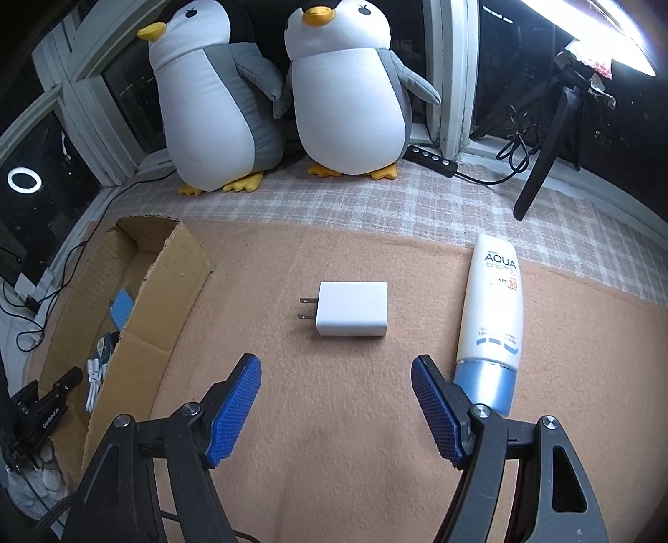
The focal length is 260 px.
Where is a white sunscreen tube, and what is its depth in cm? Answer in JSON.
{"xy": [491, 318], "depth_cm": 14.4}
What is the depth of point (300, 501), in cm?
12.7
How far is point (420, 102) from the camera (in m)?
0.27
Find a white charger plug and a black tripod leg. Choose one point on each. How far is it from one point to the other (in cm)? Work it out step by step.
White charger plug: at (351, 309), depth ≈ 16.9 cm
Black tripod leg: at (539, 167), depth ≈ 17.3 cm
Offset in the image plane ≈ 23.3 cm
Depth offset = 17.3 - 16.9 = 0.4 cm
Total distance = sqrt(offset in the image plane^2 + depth offset^2) = sqrt(23.3^2 + 0.4^2) = 23.3 cm
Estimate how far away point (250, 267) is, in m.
0.23
